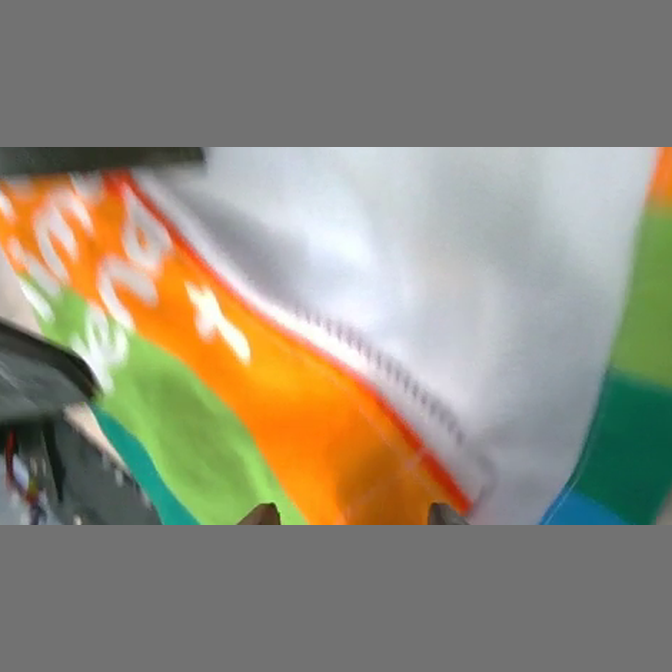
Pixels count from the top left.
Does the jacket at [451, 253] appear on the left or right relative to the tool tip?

right

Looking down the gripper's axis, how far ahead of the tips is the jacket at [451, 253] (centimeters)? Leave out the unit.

3.6

